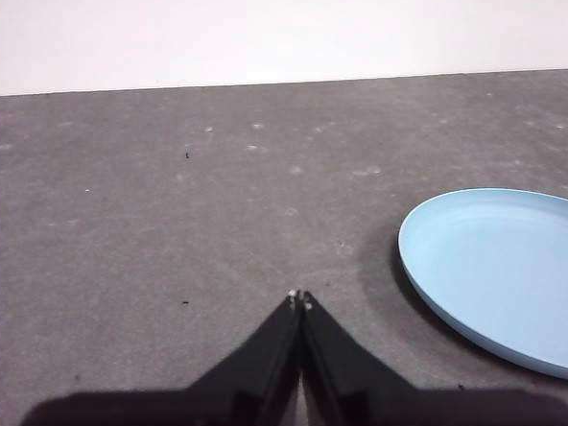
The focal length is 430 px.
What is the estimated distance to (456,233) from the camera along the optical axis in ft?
1.198

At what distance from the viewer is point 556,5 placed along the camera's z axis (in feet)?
2.631

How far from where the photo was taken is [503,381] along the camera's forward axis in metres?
0.246

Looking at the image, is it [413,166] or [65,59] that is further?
[65,59]

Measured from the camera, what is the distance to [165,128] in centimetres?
58.8

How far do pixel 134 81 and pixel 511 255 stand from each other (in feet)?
2.064

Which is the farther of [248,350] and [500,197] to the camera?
[500,197]

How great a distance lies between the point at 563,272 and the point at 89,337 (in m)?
0.336

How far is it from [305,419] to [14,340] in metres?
0.187

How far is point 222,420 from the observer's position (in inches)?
2.06

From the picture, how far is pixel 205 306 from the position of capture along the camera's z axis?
0.301 meters

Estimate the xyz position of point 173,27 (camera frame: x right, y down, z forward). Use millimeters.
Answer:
(-175, -294, 703)

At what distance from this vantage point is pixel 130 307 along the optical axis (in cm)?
30.0

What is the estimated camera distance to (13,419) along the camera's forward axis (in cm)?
23.1

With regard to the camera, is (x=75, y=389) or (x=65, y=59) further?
(x=65, y=59)

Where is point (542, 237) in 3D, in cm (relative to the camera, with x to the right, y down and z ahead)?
(21.7, 2.1, 35.9)

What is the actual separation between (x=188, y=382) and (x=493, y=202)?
11.79 inches

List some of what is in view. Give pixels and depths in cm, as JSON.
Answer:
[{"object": "plate", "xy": [508, 276], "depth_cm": 31.9}]
